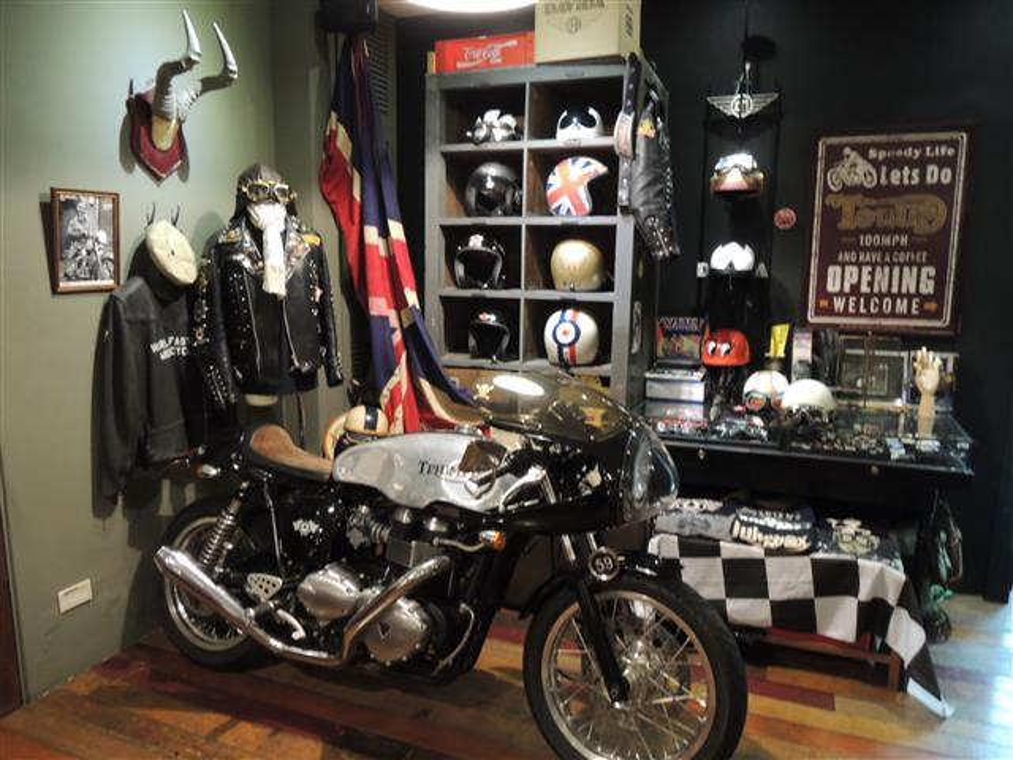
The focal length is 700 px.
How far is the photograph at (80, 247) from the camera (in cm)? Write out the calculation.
Edge pixels: (83, 189), (83, 293)
Physical size ≈ 35.4 cm
Size in the image = 293 - 189 = 104 px
Depth = focal length · physical size / size in the image = 700 · 35.4 / 104 = 238.3 cm
